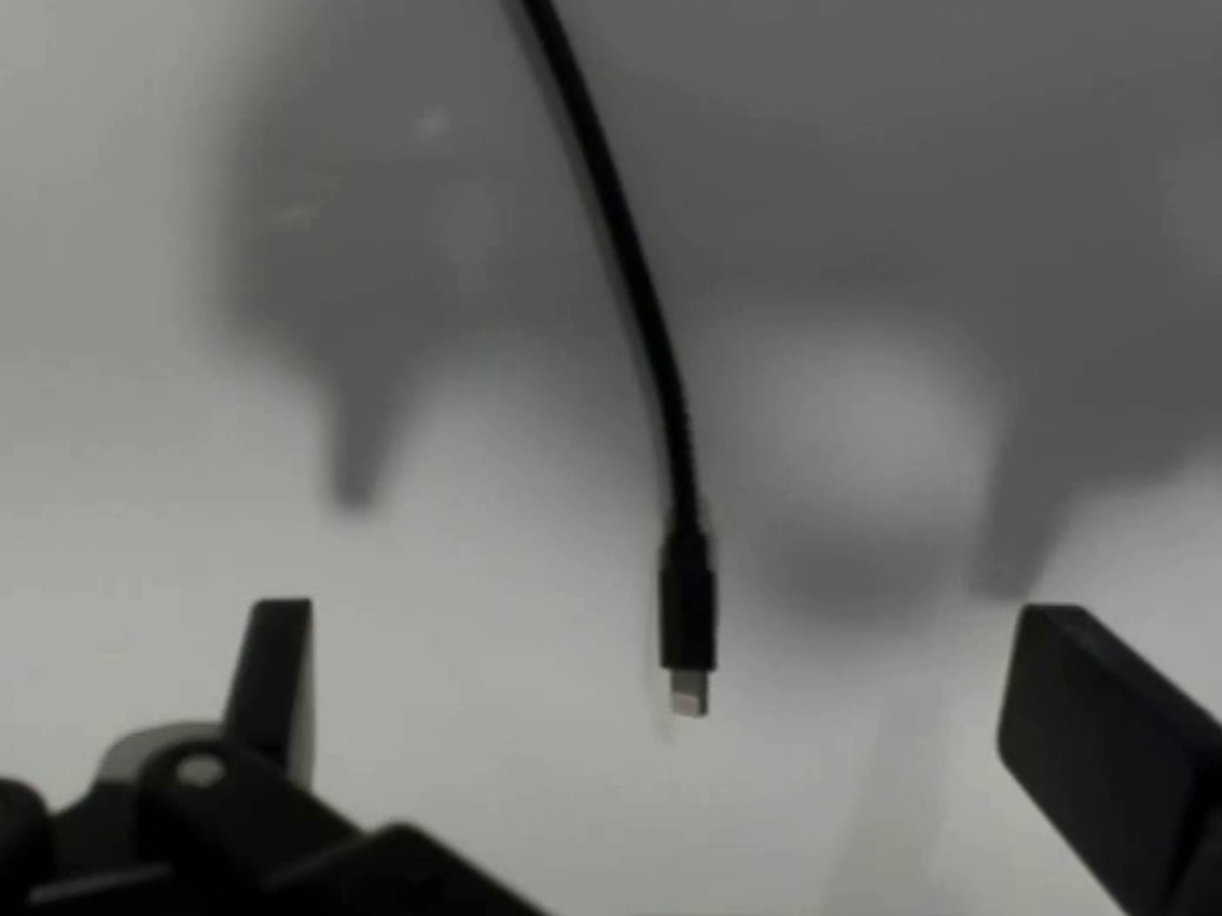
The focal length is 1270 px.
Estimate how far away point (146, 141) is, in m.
0.191
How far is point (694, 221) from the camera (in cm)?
18.1
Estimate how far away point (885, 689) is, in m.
0.188
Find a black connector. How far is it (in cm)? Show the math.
Location: (689, 572)
Opposite edges: (688, 527), (688, 716)
Size in pixels = 716 - 527 = 189 px
Actual size: about 2.7 cm
Distance from the camera = focal length * actual size / size in pixels = 1270 * 2.7 / 189 = 18.1 cm
